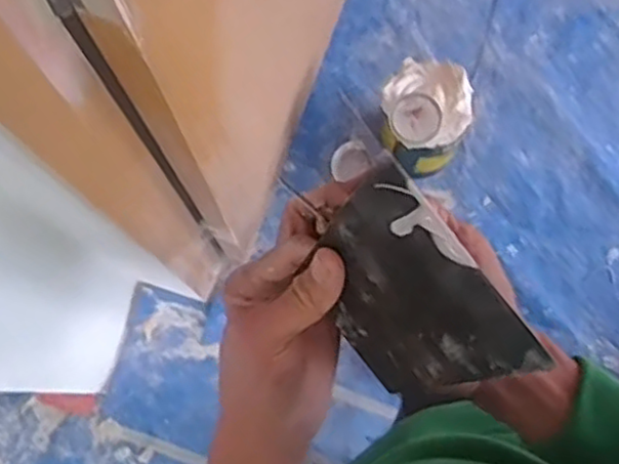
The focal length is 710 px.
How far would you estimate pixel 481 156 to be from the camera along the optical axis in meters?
1.580

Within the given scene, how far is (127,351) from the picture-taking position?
147.7cm

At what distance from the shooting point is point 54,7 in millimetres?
534

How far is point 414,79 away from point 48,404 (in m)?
0.982

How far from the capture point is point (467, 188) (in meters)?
1.569

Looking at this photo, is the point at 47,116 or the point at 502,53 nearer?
the point at 47,116

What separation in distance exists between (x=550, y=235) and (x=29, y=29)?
127.5 cm

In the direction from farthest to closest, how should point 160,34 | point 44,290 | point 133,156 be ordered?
1. point 44,290
2. point 133,156
3. point 160,34

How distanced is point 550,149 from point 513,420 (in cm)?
128.8

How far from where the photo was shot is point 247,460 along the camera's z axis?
0.371 m

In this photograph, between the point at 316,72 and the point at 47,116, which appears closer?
the point at 47,116

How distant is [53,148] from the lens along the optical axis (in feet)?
1.881

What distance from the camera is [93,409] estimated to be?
1.422 metres

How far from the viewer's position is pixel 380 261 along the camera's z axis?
322 millimetres

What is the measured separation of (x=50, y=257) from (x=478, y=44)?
3.566 ft

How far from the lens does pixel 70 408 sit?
4.694 ft

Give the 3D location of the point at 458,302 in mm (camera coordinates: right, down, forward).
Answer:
(64, 31, 307)

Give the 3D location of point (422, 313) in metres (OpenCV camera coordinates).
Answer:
(0.051, 0.037, 0.323)

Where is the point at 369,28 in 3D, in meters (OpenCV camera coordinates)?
(0.137, -0.466, 1.656)

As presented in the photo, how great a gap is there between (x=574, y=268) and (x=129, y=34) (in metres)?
1.229

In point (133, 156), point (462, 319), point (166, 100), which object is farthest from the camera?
point (133, 156)

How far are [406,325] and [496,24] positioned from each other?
1.477 metres
